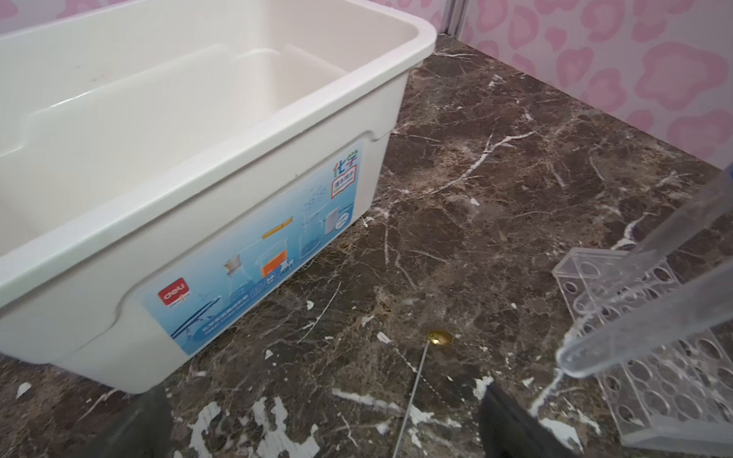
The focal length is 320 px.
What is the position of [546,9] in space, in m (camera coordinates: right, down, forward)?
(0.303, -0.352, 0.591)

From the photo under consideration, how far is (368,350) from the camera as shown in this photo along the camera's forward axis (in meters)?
0.267

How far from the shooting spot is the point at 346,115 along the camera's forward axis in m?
0.206

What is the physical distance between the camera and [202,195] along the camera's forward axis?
146 mm

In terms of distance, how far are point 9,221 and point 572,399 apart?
45.1 cm

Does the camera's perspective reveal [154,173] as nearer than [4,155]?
No

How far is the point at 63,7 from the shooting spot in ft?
1.046

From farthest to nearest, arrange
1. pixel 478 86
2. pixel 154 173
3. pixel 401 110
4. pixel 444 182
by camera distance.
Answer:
1. pixel 478 86
2. pixel 401 110
3. pixel 444 182
4. pixel 154 173

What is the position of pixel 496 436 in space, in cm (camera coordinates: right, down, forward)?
(3.3, 5.1, 9.2)

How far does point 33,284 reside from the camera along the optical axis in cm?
9.7

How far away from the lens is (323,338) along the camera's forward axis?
26.8 centimetres

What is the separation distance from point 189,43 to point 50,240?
265mm

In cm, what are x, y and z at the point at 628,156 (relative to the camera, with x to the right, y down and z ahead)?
(32.6, -8.6, 45.6)

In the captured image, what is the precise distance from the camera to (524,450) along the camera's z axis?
0.080 meters

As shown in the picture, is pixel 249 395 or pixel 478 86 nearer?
pixel 249 395

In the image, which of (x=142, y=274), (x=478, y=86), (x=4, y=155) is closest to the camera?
(x=142, y=274)

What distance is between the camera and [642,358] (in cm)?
29.0

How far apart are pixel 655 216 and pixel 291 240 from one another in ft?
1.290

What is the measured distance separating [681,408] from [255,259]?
12.59 inches

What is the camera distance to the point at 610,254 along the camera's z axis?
0.304 meters

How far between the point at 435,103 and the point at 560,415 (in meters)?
0.397

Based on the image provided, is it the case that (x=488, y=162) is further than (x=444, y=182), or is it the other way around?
(x=488, y=162)

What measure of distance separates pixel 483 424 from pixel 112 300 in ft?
0.537
